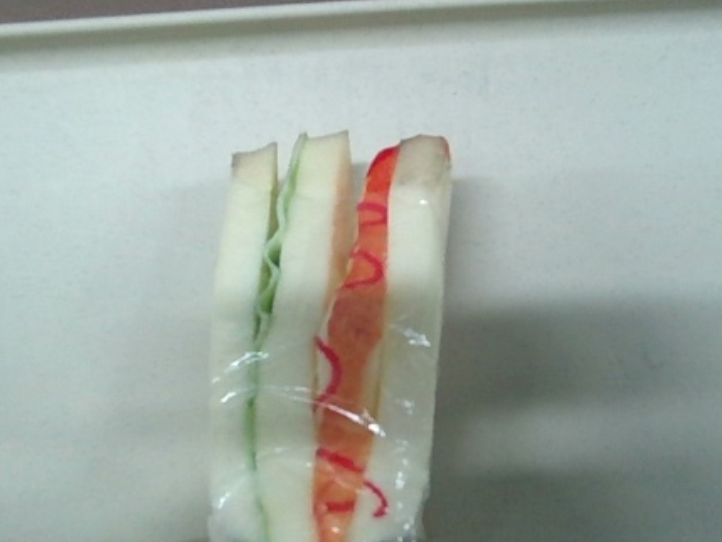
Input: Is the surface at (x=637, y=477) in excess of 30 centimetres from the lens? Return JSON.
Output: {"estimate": false}
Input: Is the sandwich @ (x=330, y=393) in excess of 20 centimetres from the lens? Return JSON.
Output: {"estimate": false}
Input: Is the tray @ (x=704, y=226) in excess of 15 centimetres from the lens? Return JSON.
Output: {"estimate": true}
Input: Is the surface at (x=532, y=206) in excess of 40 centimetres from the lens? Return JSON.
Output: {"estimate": false}
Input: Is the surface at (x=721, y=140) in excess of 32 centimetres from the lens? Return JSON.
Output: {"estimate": false}
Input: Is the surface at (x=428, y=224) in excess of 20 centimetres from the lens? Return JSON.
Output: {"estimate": false}
